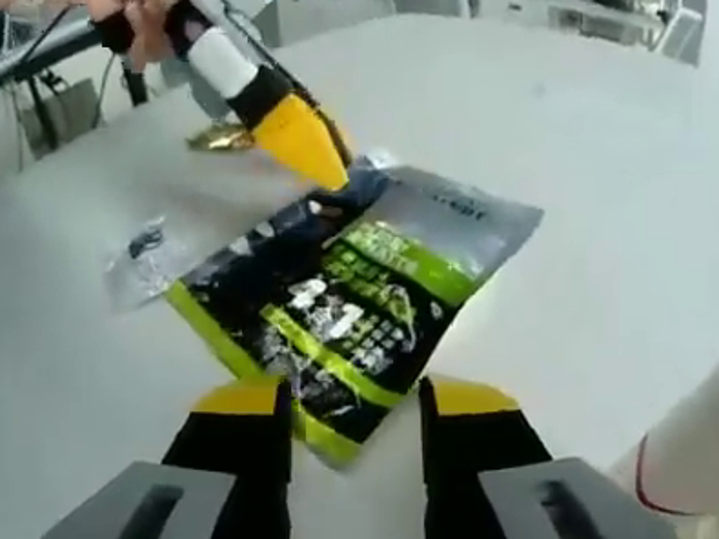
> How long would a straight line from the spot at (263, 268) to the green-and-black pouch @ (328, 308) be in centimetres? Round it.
4 centimeters.
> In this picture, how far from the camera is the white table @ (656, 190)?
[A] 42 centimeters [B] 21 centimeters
B
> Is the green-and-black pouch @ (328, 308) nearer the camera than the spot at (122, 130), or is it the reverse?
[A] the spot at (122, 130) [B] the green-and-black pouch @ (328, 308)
B
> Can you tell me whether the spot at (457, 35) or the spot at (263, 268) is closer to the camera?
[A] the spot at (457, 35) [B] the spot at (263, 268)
B
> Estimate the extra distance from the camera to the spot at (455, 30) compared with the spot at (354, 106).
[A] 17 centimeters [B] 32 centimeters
B
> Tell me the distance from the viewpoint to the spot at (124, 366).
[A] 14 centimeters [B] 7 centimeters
A
